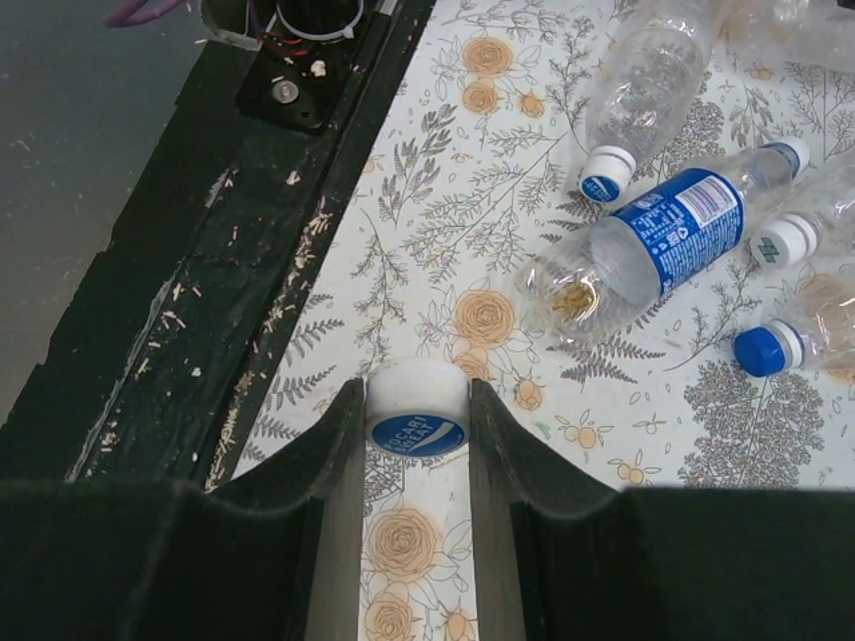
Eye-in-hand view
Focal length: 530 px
### If a robot wrongly reported which side of the blue cap at pixel 762,354 the white cap at pixel 417,397 is on, what did it report, left or right?
right

### If the arm slides the white cap at pixel 417,397 to the left in the image, does that move it toward or away from the blue cap at pixel 762,354?
away from

### At a constant speed, which of the white cap at pixel 417,397 or the blue cap at pixel 762,354 would the camera reach later if heading straight for it?
the blue cap

### Which wording, farther from or closer to, turns 'the blue cap at pixel 762,354 is ___ the lens than the white cap at pixel 417,397' into a correct statement?
farther from

